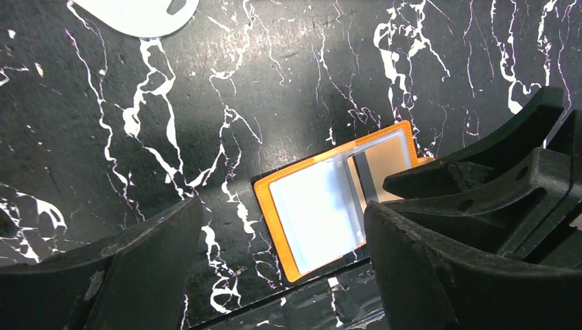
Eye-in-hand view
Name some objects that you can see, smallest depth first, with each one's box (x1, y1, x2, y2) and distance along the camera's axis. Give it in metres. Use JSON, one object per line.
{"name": "orange and white case", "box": [254, 121, 419, 283], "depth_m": 0.265}
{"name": "white plastic object", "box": [269, 129, 412, 274], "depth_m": 0.268}

